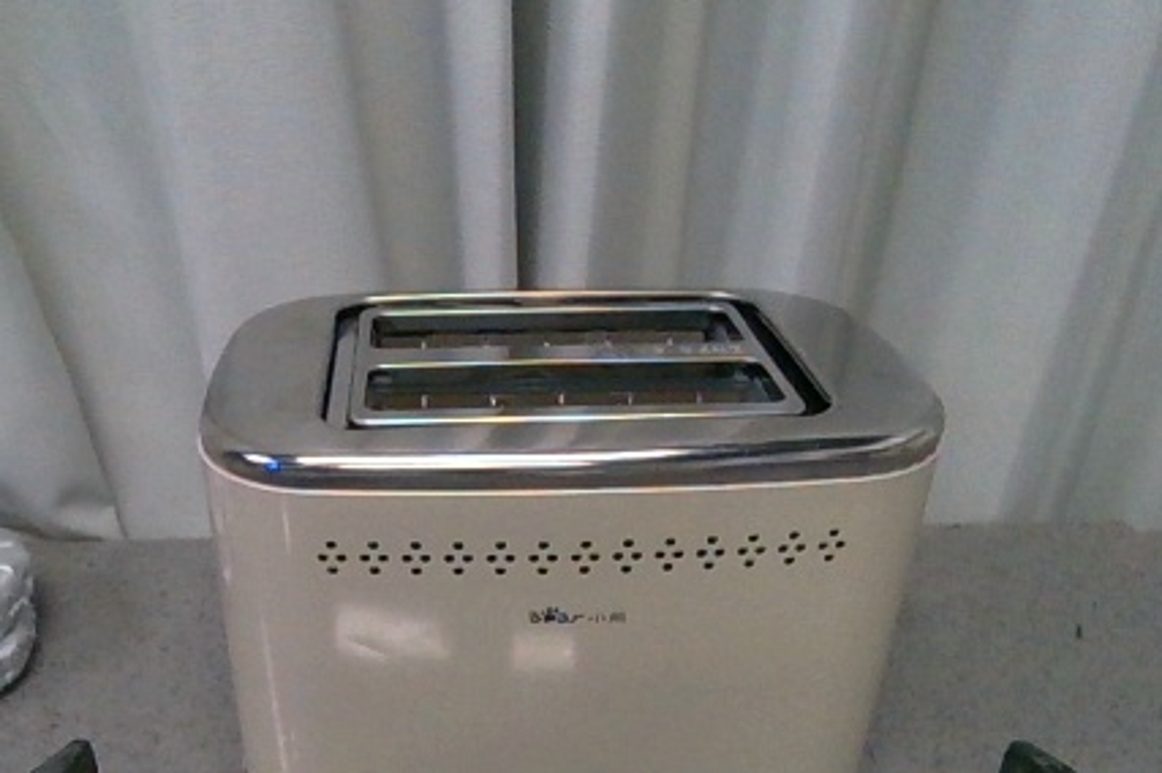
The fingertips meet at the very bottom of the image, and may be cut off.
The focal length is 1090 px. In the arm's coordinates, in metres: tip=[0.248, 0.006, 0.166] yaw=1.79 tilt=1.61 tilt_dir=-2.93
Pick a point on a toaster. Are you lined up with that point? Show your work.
Toaster: pixel (564, 553)
Going straight down, the gripper lands: below the picture
Error right in the picture ≈ 0.029 m
Error up in the picture ≈ 0.222 m
Picture right, in the arm's axes = (cos(yaw), sin(yaw)) = (cos(1.79), sin(1.79)) = (-0.217, 0.976)
Picture up, in the arm's axes = (-sin(yaw), cos(yaw)) = (-0.976, -0.217)
Move = error right × picture right + error up × picture up = 0.029 × (-0.217, 0.976) + 0.222 × (-0.976, -0.217) = (-0.223, -0.020) m
Goal = tip + move = (0.248, 0.006) + (-0.223, -0.020) = (0.025, -0.014) m
Distance to move = √((-0.223)² + (-0.020)²) = 0.224 m
Lined up (within 0.02 m)? 0.224 ≥ 0.02, so no
